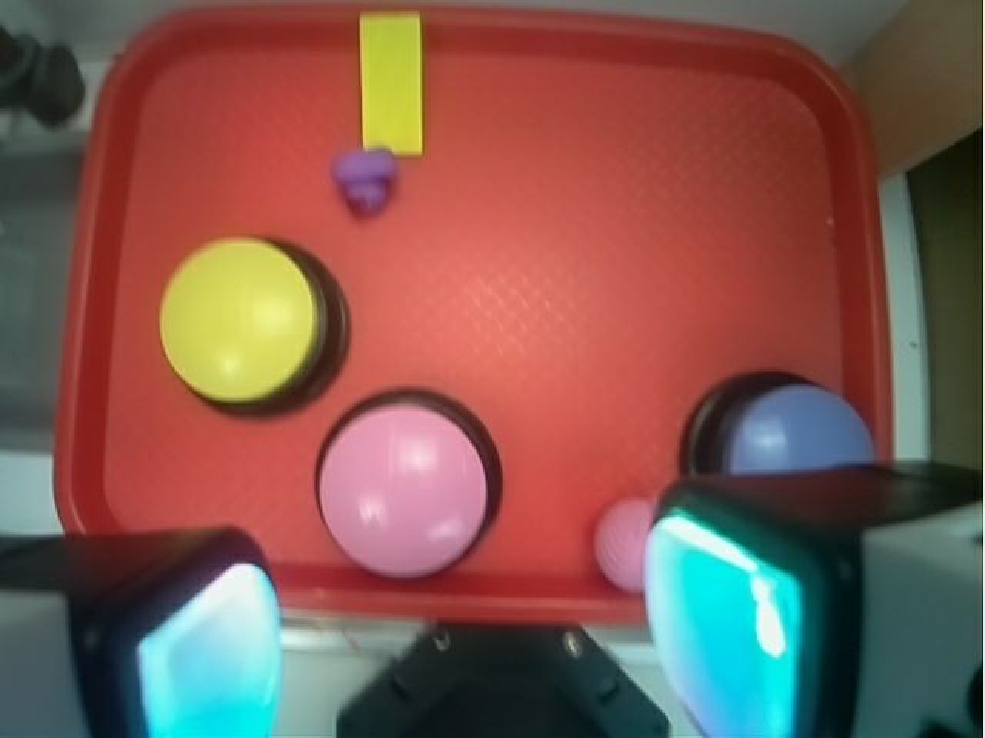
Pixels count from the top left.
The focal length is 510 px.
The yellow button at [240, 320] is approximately 6.8 cm in width.
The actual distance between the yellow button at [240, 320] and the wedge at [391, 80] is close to 13.6 cm.
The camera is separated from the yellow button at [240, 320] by 20.9 cm.
